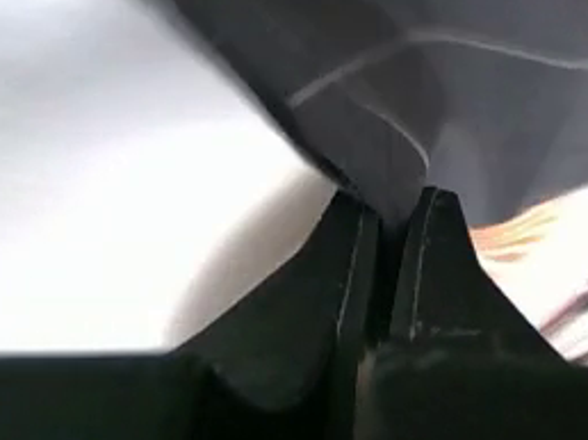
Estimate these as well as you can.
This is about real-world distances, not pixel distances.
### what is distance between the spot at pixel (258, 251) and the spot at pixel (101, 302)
4.4 cm

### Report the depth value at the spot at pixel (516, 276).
38.4 cm

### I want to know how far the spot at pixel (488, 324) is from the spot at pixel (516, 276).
30.6 cm

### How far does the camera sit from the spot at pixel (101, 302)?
24.4 cm

